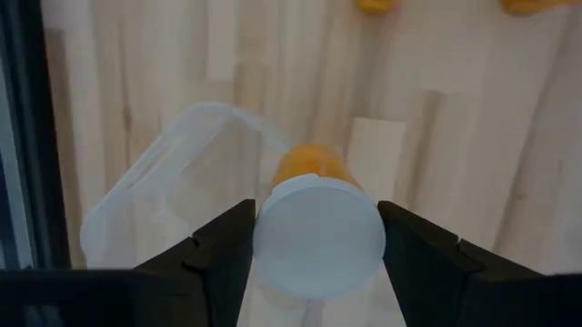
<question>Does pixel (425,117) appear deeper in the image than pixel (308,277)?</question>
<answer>Yes</answer>
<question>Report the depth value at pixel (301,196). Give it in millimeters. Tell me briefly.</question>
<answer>It's 90 mm away.</answer>
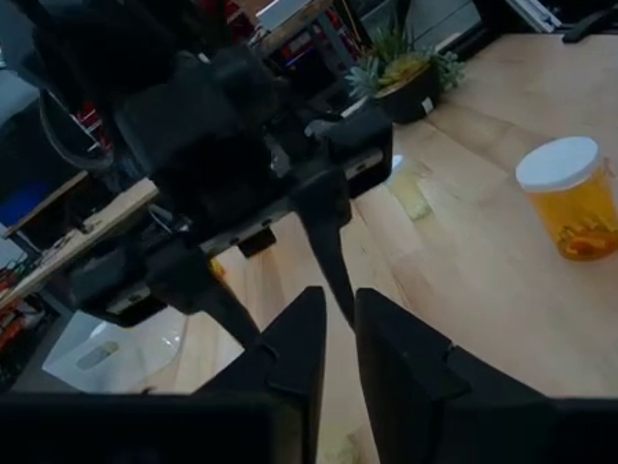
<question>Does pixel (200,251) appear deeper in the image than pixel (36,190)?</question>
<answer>No</answer>
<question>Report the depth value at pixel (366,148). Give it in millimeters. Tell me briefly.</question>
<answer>It's 237 mm away.</answer>
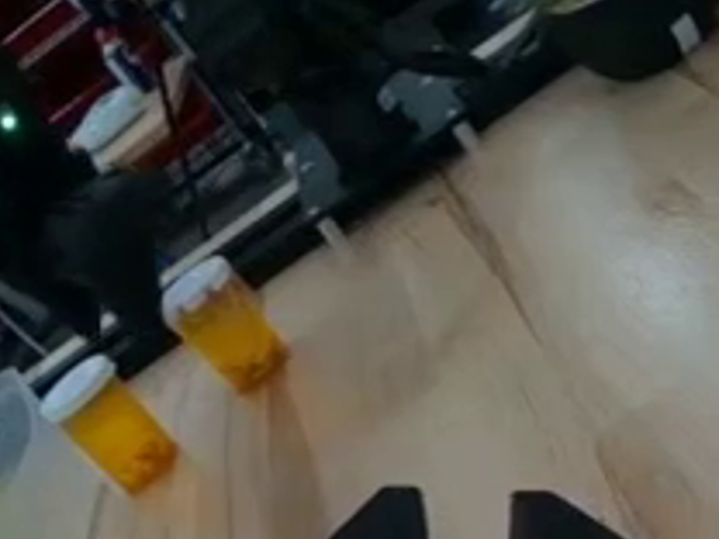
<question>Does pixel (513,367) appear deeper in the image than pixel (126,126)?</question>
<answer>No</answer>
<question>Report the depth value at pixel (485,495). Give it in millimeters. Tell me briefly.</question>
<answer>It's 402 mm away.</answer>
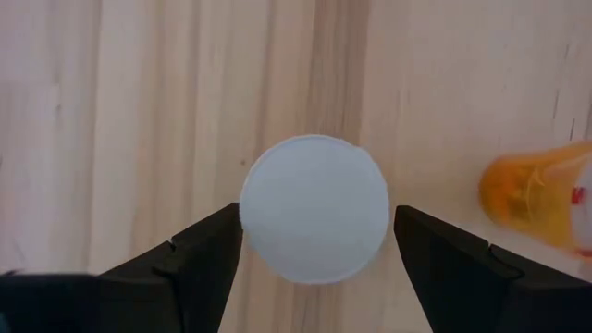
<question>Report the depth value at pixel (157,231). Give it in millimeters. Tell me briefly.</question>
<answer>It's 154 mm away.</answer>
